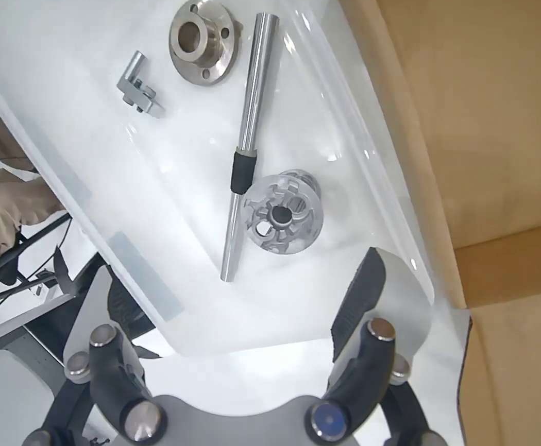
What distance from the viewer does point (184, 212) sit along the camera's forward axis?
0.268 metres

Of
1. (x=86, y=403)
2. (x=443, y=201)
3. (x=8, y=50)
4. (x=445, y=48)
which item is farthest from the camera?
(x=8, y=50)

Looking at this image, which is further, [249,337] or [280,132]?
[249,337]

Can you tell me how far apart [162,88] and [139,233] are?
0.565 feet

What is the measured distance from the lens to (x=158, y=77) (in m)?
0.216

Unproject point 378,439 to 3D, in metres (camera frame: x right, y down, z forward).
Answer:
(0.150, 0.300, 0.327)

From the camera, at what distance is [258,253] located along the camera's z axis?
0.857 ft

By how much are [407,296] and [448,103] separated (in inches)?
6.03

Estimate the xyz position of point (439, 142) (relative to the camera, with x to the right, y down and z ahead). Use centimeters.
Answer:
(11.8, -5.6, 18.1)

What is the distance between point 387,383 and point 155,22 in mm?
279

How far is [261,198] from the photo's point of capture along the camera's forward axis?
0.578ft

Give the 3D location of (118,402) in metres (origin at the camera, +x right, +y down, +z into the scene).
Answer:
(-0.039, 0.047, 0.057)

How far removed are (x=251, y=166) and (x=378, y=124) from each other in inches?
3.96

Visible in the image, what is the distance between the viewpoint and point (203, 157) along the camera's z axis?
9.27 inches

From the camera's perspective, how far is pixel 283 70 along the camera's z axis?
0.188 meters

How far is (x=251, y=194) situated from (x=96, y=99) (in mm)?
207

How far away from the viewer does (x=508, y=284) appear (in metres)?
0.156

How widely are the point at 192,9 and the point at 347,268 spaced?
0.818ft

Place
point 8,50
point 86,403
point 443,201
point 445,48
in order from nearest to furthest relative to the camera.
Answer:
point 86,403
point 445,48
point 443,201
point 8,50

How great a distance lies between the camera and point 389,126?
0.177 meters

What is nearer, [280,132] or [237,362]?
[280,132]

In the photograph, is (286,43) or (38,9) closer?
(286,43)

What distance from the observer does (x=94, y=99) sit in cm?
23.9
